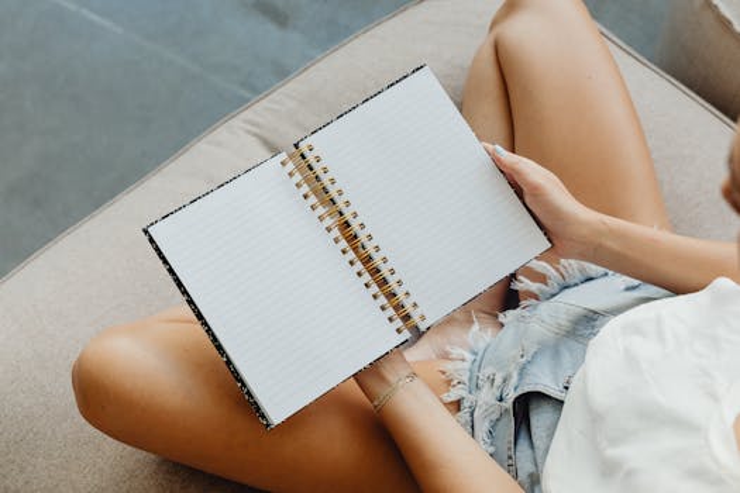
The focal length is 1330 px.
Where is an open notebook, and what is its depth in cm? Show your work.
Pixel: (344, 244)
Edges: (203, 326), (491, 162)
Apparent span = sqrt((491 - 203)^2 + (326 - 162)^2) = 331 px
Real span ≈ 30.2 cm
Depth = focal length * real span / apparent span = 1330 * 30.2 / 331 = 121.3 cm
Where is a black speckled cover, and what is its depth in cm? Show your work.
Pixel: (192, 302)
Edges: (209, 338), (423, 65)
Apparent span = sqrt((423 - 209)^2 + (338 - 65)^2) = 347 px
Real span ≈ 30.6 cm
Depth = focal length * real span / apparent span = 1330 * 30.6 / 347 = 117.3 cm
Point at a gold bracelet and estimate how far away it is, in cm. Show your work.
Pixel: (392, 390)
Edges: (372, 409), (413, 372)
Apparent span = sqrt((413 - 372)^2 + (409 - 372)^2) = 55 px
Real span ≈ 5.2 cm
Depth = focal length * real span / apparent span = 1330 * 5.2 / 55 = 125.7 cm
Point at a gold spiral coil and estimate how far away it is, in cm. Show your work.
Pixel: (351, 235)
Edges: (293, 151), (415, 330)
Apparent span = sqrt((415 - 293)^2 + (330 - 151)^2) = 217 px
Real span ≈ 19.8 cm
Depth = focal length * real span / apparent span = 1330 * 19.8 / 217 = 121.4 cm
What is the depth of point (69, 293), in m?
1.45
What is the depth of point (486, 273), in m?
1.23
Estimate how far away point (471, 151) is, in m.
1.25
